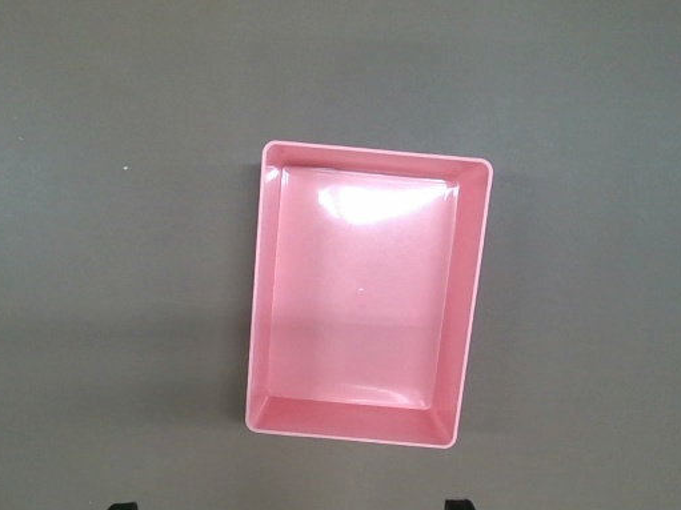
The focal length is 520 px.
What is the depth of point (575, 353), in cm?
66.2
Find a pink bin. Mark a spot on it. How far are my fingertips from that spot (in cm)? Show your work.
Where the fingertips would meet: at (292, 509), depth ≈ 16.4 cm
Pink bin: at (369, 245), depth ≈ 64.4 cm
Ahead = object depth - fingertip depth = 64.4 - 16.4 = 48.0 cm
Right of the fingertips ≈ 6.4 cm
Down from the fingertips ≈ -15.5 cm
Distance = √(ahead² + right² + down²) = √(48.0² + 6.4² + (-15.5)²) = 50.8 cm
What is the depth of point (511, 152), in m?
0.618
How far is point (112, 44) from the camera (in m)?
0.606
